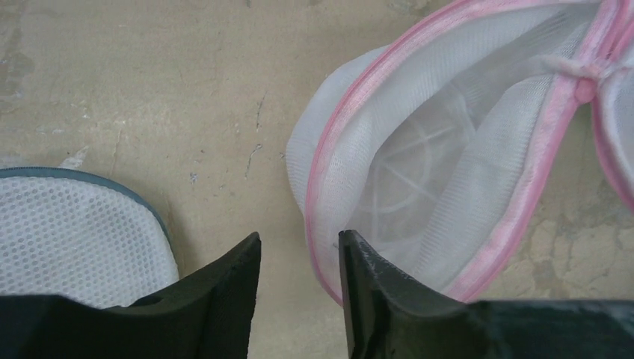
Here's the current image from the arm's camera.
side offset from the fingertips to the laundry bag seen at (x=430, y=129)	10.1 cm right.
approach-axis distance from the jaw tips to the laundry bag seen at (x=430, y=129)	13.8 cm.
